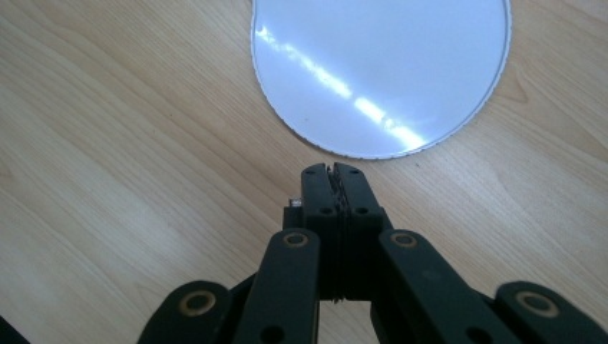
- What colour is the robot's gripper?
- The gripper is black.
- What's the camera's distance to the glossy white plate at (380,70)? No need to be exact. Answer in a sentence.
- The depth at the glossy white plate at (380,70) is 209 mm.
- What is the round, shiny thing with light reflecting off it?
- It looks like a plate.
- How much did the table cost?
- Can't tell from the photo.
